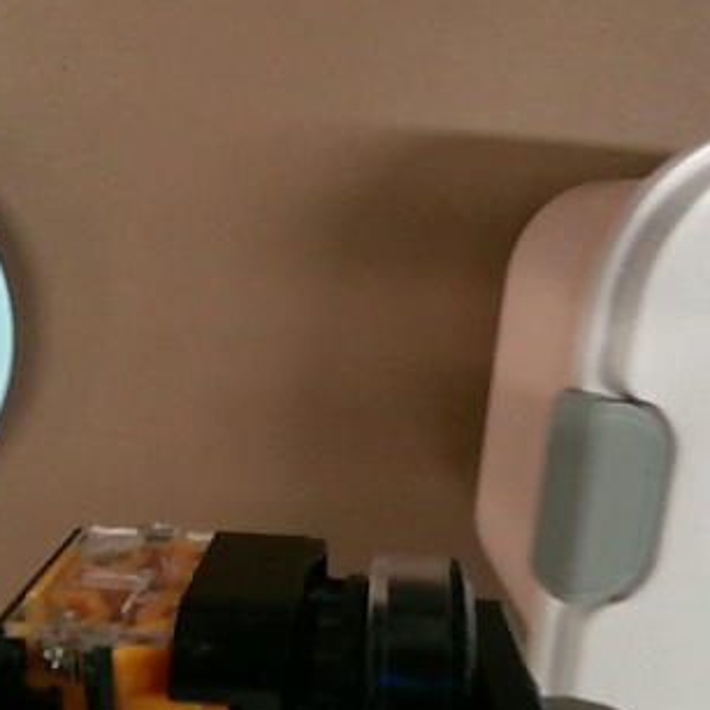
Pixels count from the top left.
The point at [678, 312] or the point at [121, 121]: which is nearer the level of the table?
The point at [121, 121].
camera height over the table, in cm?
39.6 centimetres.
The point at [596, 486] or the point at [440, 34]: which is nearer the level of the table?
The point at [440, 34].
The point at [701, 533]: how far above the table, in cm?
15.5 centimetres.
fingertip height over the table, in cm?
24.7 centimetres.
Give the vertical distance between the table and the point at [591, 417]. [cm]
15.6 centimetres.
